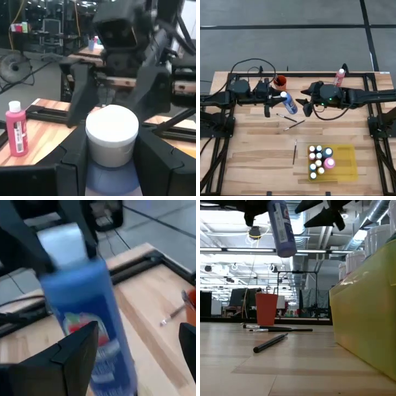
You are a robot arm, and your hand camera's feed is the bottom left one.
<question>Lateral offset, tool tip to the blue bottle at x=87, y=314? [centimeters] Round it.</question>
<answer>4cm to the left</answer>
